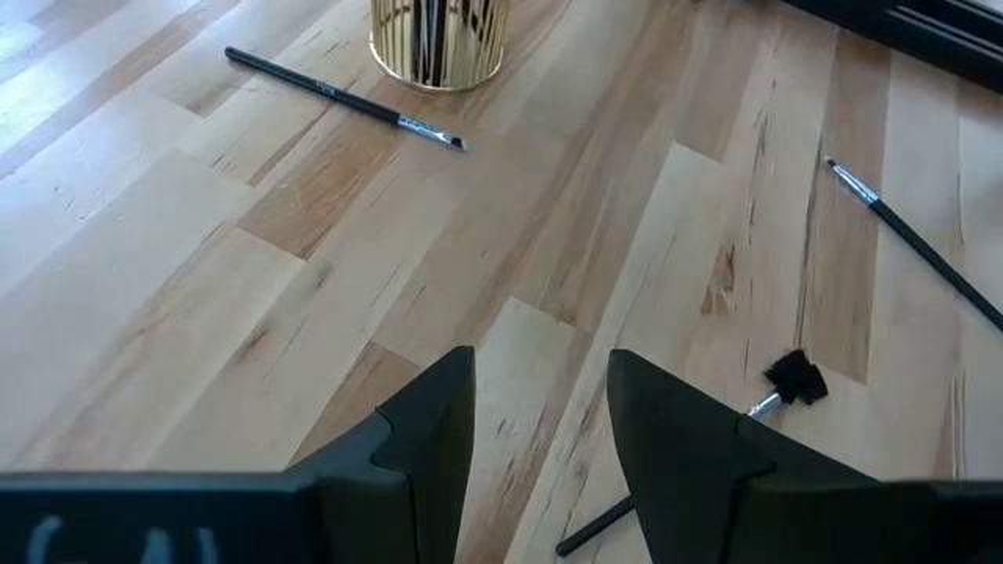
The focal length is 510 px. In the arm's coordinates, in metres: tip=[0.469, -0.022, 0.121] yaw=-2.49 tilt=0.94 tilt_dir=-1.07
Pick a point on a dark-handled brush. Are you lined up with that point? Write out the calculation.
Dark-handled brush: pixel (792, 375)
Going straight down, the gripper lands at: (477, 483)
Gap right in the image ≈ 0.148 m
Gap up in the image ≈ 0.052 m
Image right, in the arm's axes = (cos(yaw), sin(yaw)) = (cos(-2.49), sin(-2.49)) = (-0.795, -0.606)
Image up, in the arm's axes = (-sin(yaw), cos(yaw)) = (0.606, -0.795)
Move = gap right · image right + gap up · image up = 0.148 · (-0.795, -0.606) + 0.052 · (0.606, -0.795) = (-0.086, -0.131) m
Goal = tip + move = (0.469, -0.022) + (-0.086, -0.131) = (0.383, -0.153) m
Length of the move = √((-0.086)² + (-0.131)²) = 0.157 m
Lined up (within 0.02 m)? 0.157 ≥ 0.02, so no
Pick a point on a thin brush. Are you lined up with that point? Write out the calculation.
Thin brush: pixel (381, 112)
Going straight down, the gripper lands at: (477, 483)
Gap right in the image ≈ -0.061 m
Gap up in the image ≈ 0.184 m
Image right, in the arm's axes = (cos(yaw), sin(yaw)) = (cos(-2.49), sin(-2.49)) = (-0.795, -0.606)
Image up, in the arm's axes = (-sin(yaw), cos(yaw)) = (0.606, -0.795)
Move = gap right · image right + gap up · image up = -0.061 · (-0.795, -0.606) + 0.184 · (0.606, -0.795) = (0.160, -0.109) m
Goal = tip + move = (0.469, -0.022) + (0.160, -0.109) = (0.629, -0.131) m
Length of the move = √(0.160² + (-0.109)²) = 0.194 m
Lined up (within 0.02 m)? 0.194 ≥ 0.02, so no
